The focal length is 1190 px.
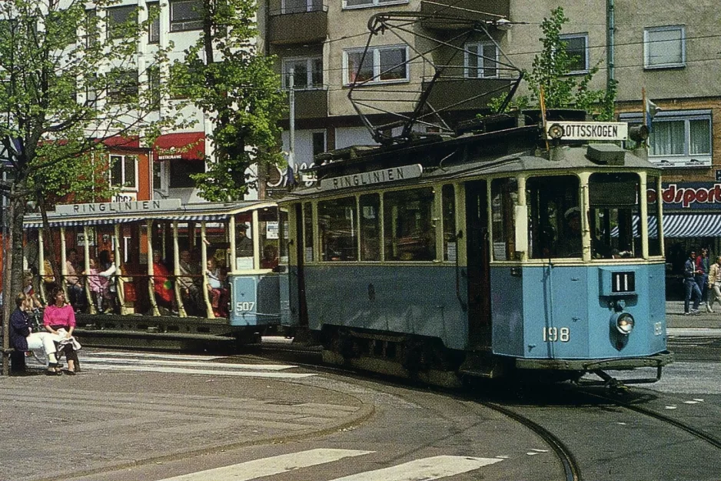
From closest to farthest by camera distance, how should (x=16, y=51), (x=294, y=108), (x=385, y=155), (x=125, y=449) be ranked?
(x=125, y=449)
(x=385, y=155)
(x=16, y=51)
(x=294, y=108)

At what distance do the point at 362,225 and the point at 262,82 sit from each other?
15.5m

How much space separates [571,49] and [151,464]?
95.5ft

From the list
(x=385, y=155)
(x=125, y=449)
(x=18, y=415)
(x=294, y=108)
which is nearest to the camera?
(x=125, y=449)

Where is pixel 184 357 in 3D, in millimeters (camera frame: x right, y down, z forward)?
(-3121, 2067, 20984)

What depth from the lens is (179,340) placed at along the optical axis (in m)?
21.9

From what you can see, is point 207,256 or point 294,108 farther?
point 294,108

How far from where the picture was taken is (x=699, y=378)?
51.0 feet

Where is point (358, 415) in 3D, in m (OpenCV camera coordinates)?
(-0.02, 1.84, 12.53)

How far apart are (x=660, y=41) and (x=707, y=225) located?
5.74 metres

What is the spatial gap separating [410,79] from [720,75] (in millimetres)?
9668

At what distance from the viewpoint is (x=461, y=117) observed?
37.2 metres

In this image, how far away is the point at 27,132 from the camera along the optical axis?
19.3m

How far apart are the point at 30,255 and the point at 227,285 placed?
559 cm

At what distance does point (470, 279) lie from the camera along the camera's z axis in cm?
1409

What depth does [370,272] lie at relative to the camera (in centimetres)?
1617

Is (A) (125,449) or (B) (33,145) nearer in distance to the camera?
(A) (125,449)

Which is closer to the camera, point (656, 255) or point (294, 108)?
point (656, 255)

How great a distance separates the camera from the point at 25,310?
61.3 ft

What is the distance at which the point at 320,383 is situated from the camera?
1620 centimetres

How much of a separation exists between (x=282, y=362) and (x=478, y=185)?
6.64m

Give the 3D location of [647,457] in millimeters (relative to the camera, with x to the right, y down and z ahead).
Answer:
(2386, 1802, 9859)

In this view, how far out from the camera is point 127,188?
44219mm
